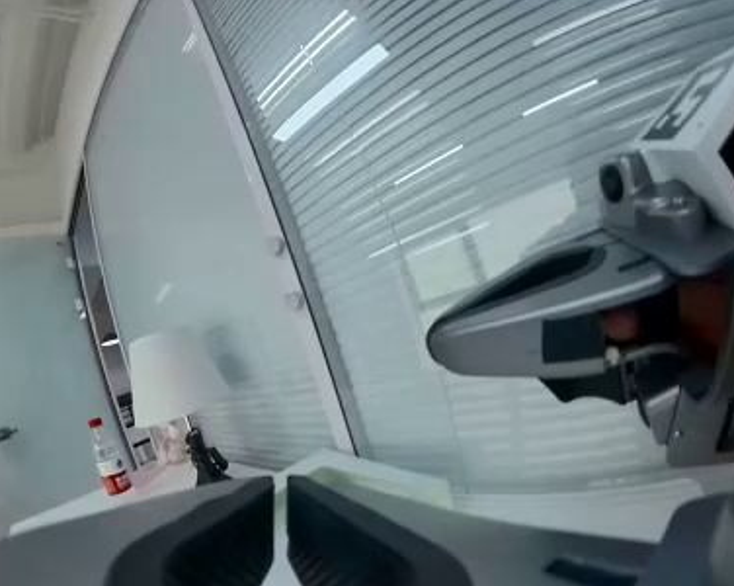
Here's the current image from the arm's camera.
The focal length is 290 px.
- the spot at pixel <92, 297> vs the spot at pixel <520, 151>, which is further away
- It would be the spot at pixel <92, 297>.
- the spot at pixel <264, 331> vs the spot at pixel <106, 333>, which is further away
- It would be the spot at pixel <106, 333>.
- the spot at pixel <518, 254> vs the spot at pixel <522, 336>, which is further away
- It would be the spot at pixel <518, 254>.
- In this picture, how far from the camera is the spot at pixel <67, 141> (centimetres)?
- The camera is 99.0 cm from the spot at pixel <67, 141>.
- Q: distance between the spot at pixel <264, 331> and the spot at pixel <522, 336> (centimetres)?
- Close to 46.9 cm.
